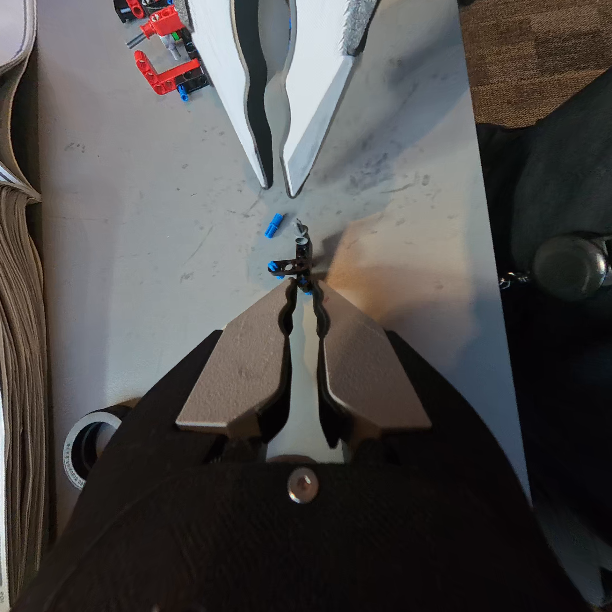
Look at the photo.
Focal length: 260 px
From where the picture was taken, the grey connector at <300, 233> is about 0.14 m away.
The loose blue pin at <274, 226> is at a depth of 0.16 m.
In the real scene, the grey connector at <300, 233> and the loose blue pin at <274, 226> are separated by 0.03 m, point to point.
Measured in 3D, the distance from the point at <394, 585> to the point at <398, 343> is 0.06 m.
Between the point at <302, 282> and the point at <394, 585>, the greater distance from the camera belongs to the point at <302, 282>.
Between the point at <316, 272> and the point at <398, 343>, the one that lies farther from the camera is the point at <316, 272>.
